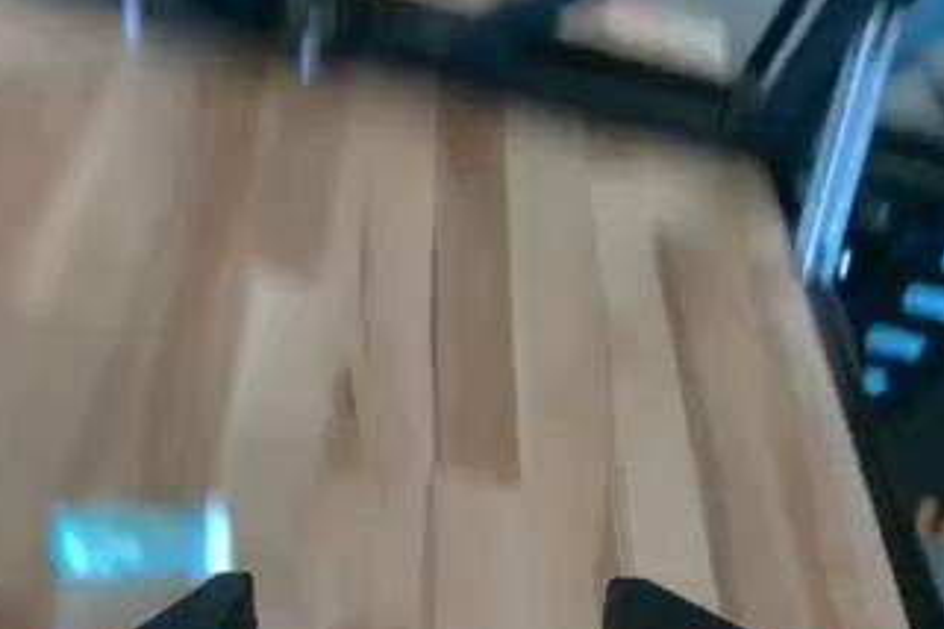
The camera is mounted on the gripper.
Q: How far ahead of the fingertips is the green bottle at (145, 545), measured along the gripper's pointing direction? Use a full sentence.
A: The gripper's remaining advance to be level with the green bottle at (145, 545) is 23.2 centimeters.
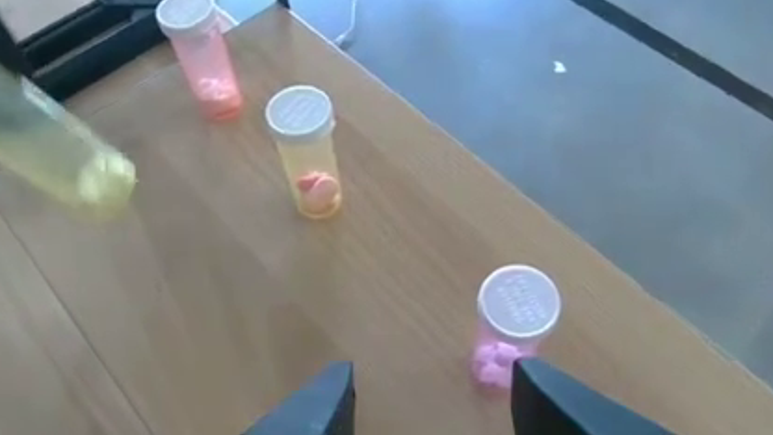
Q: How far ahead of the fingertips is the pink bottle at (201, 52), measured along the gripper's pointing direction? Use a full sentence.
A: The gripper's remaining advance to be level with the pink bottle at (201, 52) is 21.3 centimeters.
